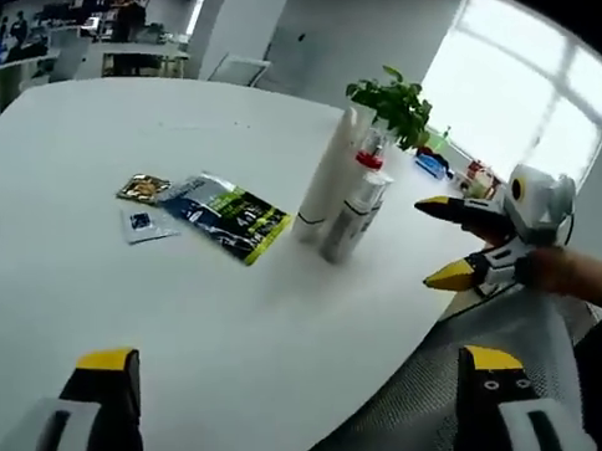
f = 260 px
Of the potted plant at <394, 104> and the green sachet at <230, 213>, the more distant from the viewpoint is the potted plant.
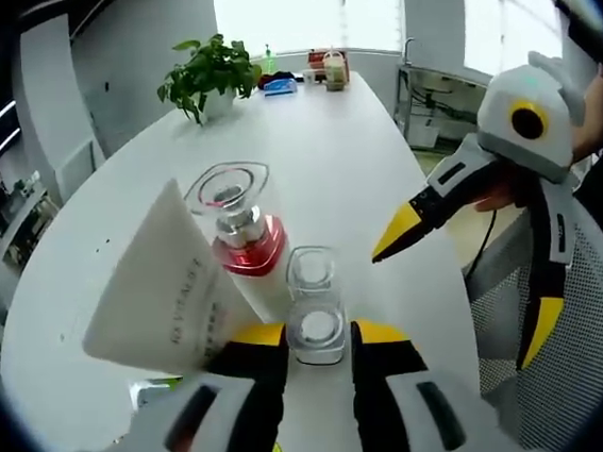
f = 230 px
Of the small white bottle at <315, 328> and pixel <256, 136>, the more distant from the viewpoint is pixel <256, 136>.
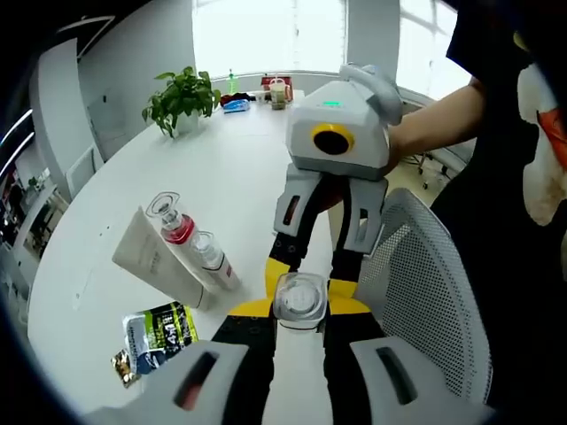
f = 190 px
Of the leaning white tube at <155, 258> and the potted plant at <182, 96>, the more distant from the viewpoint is the potted plant.
